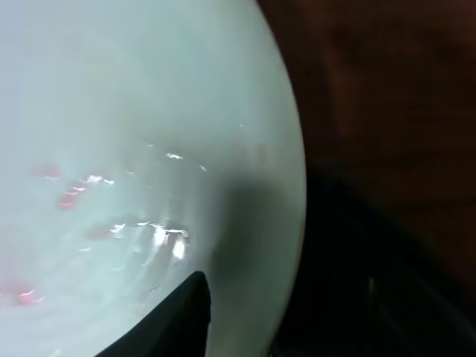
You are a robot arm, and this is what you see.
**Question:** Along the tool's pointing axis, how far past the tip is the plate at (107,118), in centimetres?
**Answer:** 4.0 cm

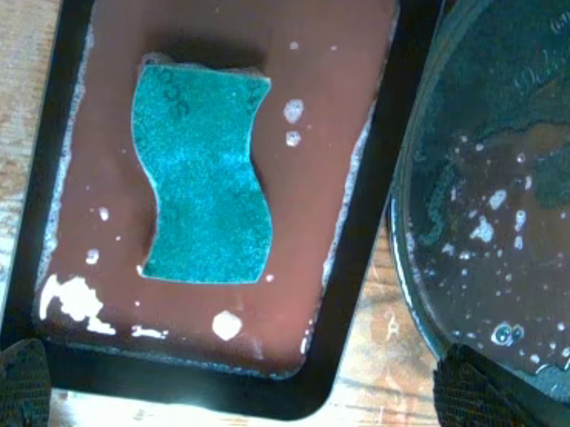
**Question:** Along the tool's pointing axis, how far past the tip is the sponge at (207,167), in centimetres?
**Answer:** 17.5 cm

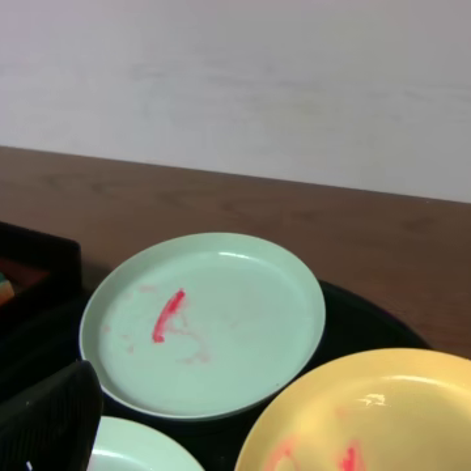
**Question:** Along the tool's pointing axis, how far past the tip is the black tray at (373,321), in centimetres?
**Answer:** 21.1 cm

